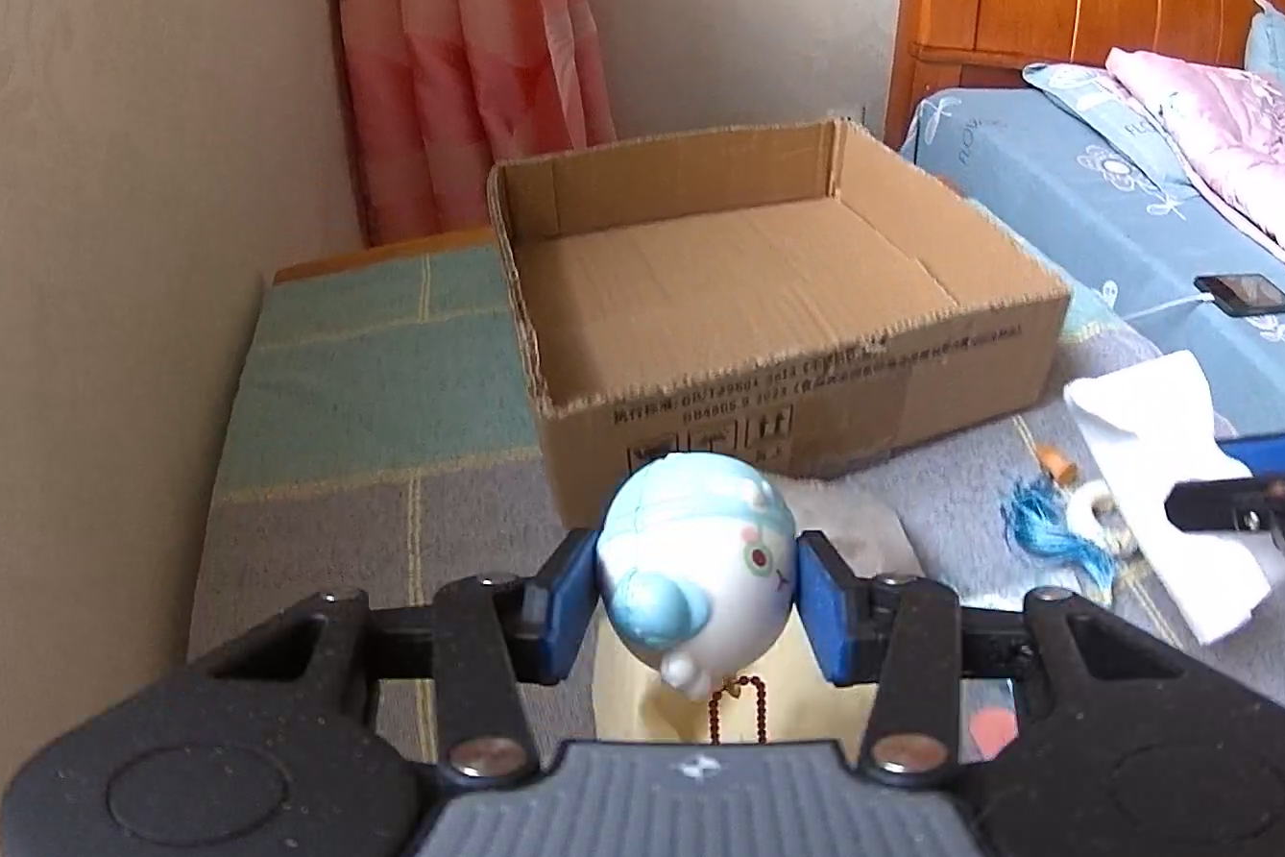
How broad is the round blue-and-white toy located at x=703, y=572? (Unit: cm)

4.4 centimeters

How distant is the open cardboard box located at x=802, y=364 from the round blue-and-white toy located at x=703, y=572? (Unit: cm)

15.7 centimeters

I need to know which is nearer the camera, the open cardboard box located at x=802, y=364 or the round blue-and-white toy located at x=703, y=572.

The round blue-and-white toy

